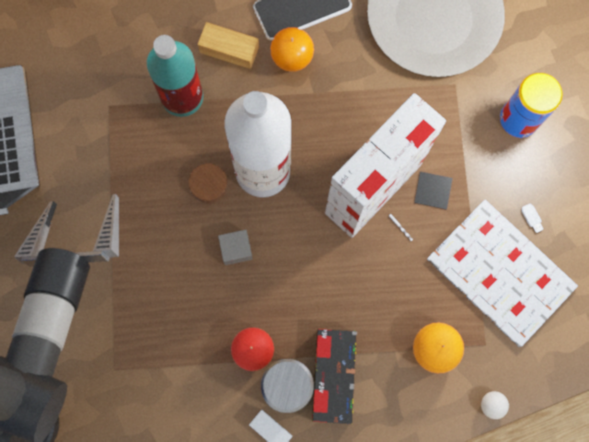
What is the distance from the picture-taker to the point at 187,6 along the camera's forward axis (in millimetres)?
1400

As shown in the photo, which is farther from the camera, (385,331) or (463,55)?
(463,55)

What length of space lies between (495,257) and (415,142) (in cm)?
28.7

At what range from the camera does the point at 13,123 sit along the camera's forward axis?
1340 millimetres

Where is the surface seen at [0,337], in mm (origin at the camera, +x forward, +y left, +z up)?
(1280, 454, -180)

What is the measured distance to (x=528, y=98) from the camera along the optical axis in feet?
4.071

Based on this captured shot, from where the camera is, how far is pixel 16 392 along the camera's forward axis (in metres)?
0.926

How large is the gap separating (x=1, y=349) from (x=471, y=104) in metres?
0.843

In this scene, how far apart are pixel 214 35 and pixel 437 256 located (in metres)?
0.506

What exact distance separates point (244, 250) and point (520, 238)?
43.5cm

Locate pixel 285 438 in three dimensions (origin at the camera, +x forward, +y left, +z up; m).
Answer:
(1.222, 0.013, -0.320)

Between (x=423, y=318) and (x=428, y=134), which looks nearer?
(x=428, y=134)

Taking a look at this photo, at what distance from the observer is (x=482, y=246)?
1304 millimetres

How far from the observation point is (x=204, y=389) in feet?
4.154

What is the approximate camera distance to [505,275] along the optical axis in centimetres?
129.5

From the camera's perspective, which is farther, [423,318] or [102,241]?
[423,318]

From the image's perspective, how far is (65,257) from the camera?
3.398 ft
